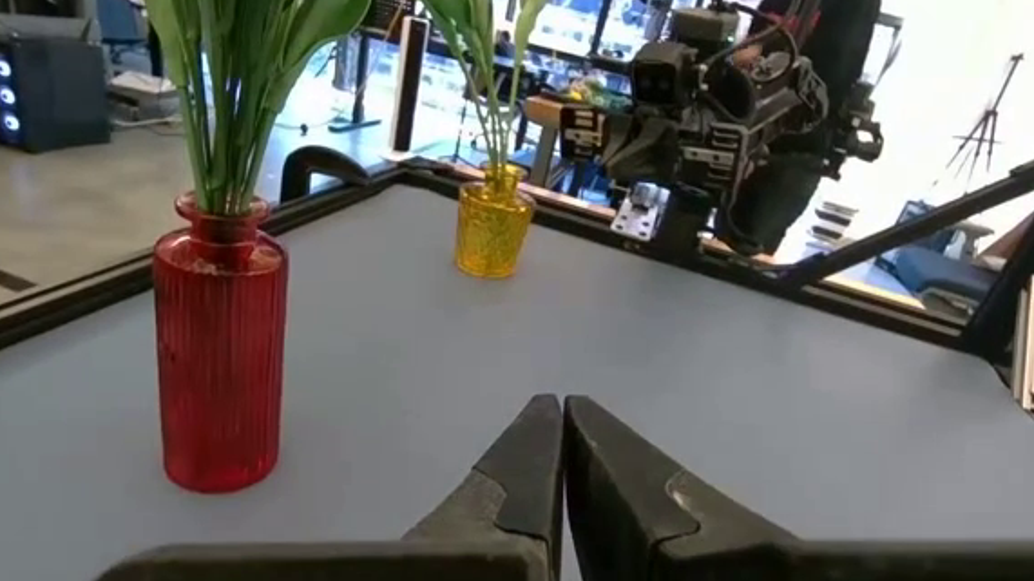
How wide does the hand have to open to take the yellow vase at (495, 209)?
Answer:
6.4 centimeters
